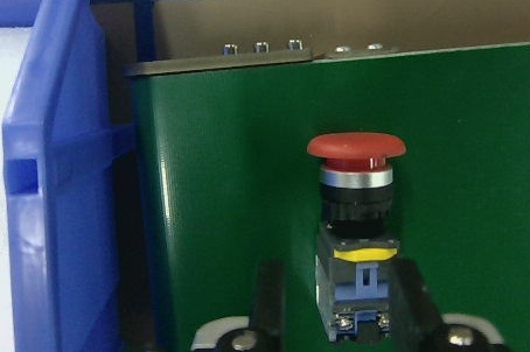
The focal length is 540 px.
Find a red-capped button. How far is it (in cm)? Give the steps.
Pixel: (348, 150)
Edge pixels: (308, 151), (404, 151)
Span in pixels = 404 - 308 = 96 px
Physical span: about 4.0 cm
Distance from the camera = focal length * physical span / span in pixels = 540 * 4.0 / 96 = 22.5 cm
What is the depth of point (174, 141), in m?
0.223
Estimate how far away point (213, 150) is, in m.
0.224
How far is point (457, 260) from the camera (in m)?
0.236
